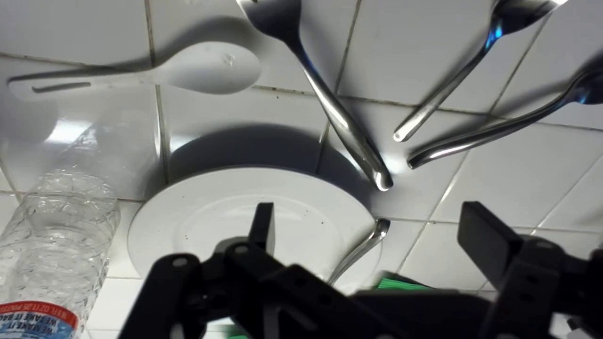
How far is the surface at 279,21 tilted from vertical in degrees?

86

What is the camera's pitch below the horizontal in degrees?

49

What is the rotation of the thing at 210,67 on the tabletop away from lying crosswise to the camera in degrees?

3

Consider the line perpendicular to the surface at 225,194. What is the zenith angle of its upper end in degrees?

16

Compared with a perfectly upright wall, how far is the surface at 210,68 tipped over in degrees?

87

